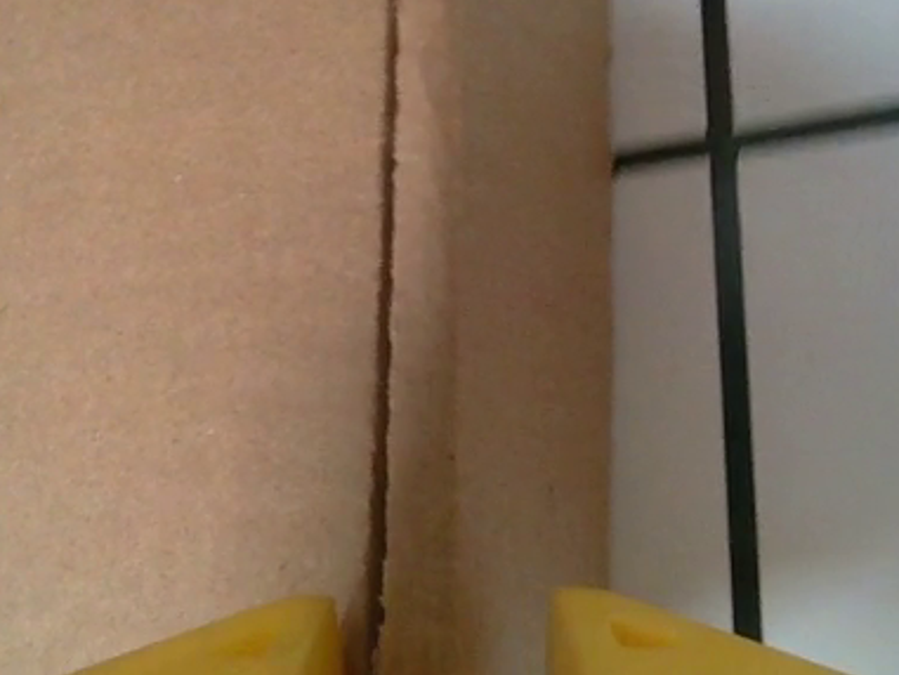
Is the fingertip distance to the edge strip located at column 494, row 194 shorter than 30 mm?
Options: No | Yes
No
